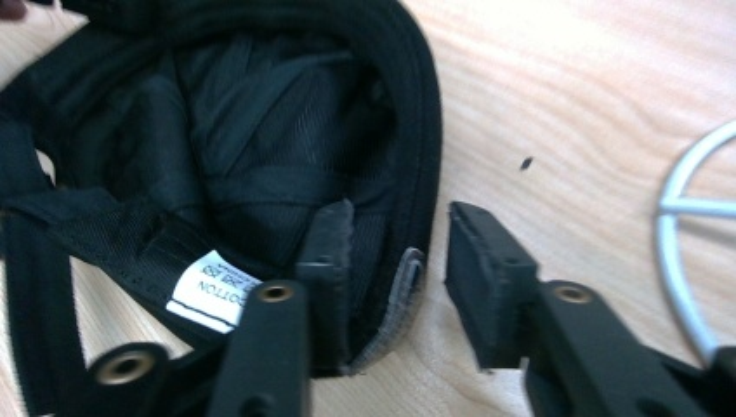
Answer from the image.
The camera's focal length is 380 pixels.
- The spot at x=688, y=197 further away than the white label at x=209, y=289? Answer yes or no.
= yes
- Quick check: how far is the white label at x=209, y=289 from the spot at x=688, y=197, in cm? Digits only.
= 16.4
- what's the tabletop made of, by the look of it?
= It looks like wood or a wood-grain laminate, pale with visible grain.
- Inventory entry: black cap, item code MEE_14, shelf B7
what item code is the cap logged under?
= MEE_14
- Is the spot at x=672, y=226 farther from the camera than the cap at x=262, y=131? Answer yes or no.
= no
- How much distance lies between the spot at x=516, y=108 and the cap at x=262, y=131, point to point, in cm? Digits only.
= 11.2
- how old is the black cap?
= Can't tell the cap's age from this photo.
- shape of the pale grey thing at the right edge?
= curved rod with a straight crossbar
